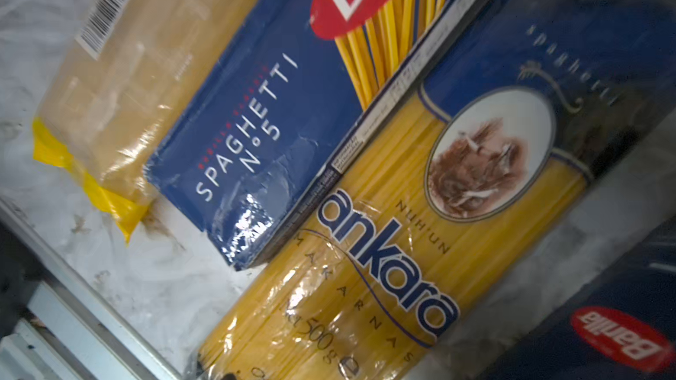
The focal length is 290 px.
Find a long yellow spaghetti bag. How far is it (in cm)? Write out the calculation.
Pixel: (537, 101)
Endpoints: (381, 130), (512, 263)
Span in the image = √((512 − 381)² + (263 − 130)²) = 187 px
Actual span ≈ 7.5 cm
Distance from the camera = focal length × actual span ÷ span in the image = 290 × 7.5 ÷ 187 = 11.6 cm
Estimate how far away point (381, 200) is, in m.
0.12
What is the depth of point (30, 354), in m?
0.19
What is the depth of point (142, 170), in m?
0.14
